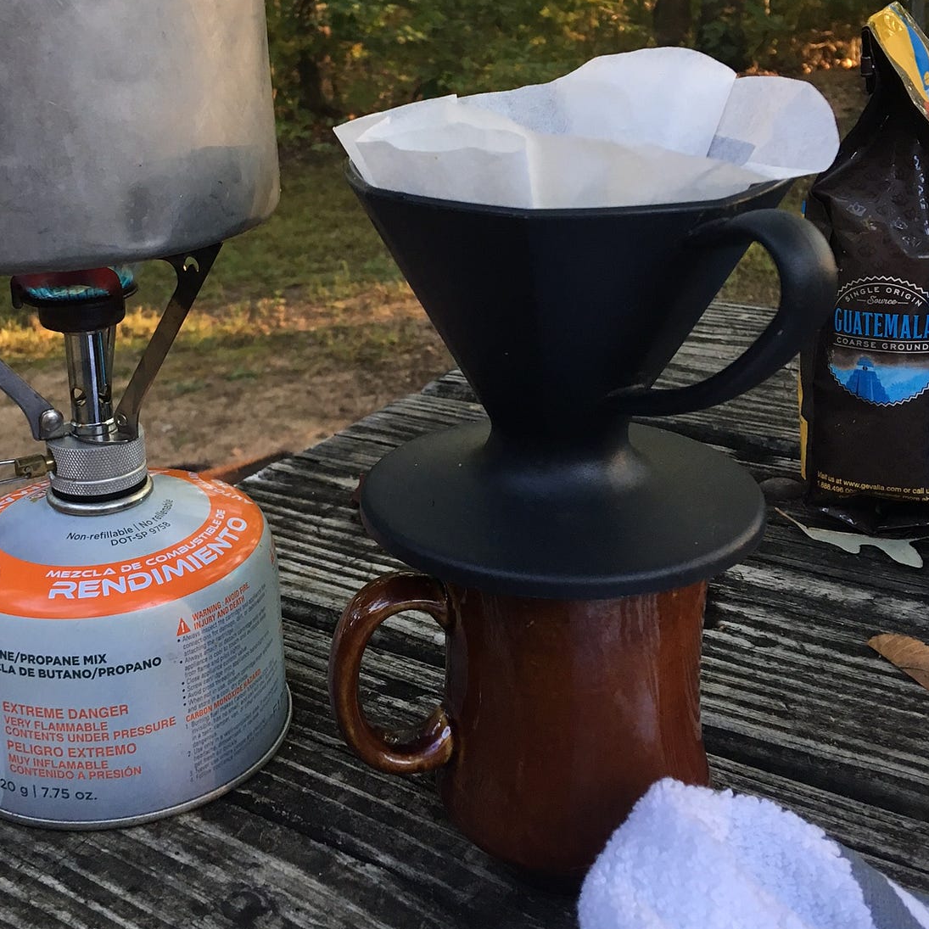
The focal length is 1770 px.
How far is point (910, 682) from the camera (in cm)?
62.8
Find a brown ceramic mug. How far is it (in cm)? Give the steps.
Pixel: (539, 710)
Edges: (331, 687), (700, 733)
Span in the image = √((700 − 331)² + (733 − 687)²) = 372 px
Actual span ≈ 10.8 cm
Distance = focal length × actual span / span in the image = 1770 × 10.8 / 372 = 51.4 cm
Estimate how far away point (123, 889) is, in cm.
53.1
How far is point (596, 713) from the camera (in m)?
0.505
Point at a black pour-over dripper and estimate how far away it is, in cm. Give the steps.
Pixel: (583, 391)
Edges: (467, 585), (770, 183)
Span in the image = √((770 − 467)² + (585 − 183)²) = 503 px
Actual span ≈ 13.8 cm
Distance = focal length × actual span / span in the image = 1770 × 13.8 / 503 = 48.6 cm
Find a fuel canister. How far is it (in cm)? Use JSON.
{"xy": [110, 654], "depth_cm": 54.7}
